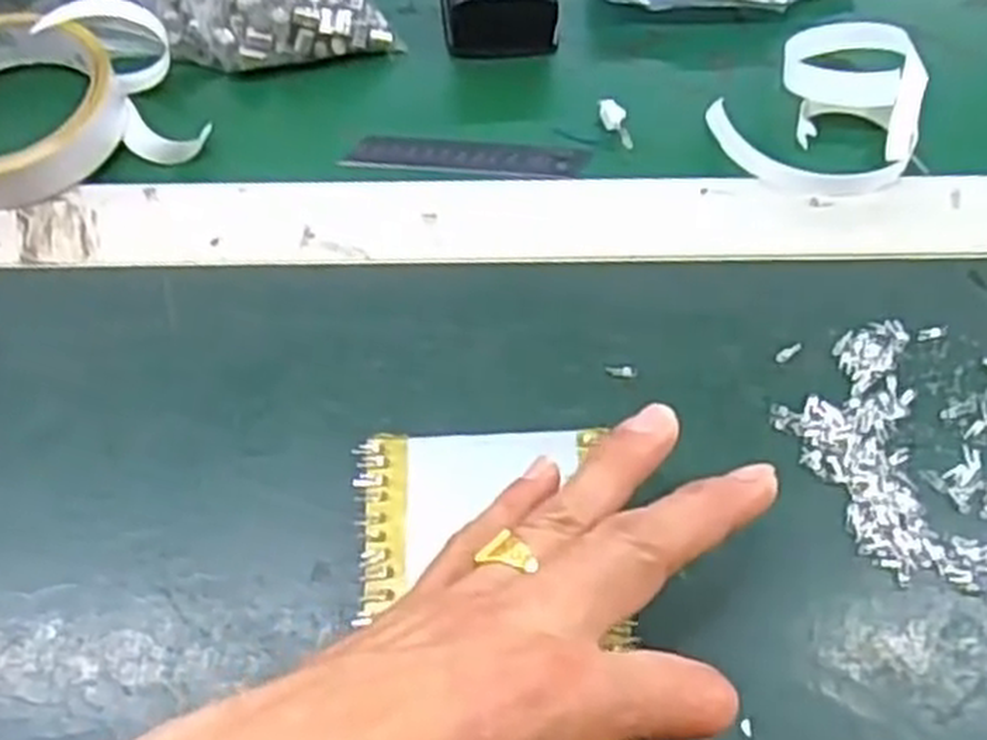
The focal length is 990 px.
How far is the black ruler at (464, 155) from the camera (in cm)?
41.8
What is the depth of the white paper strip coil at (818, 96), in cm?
40.6
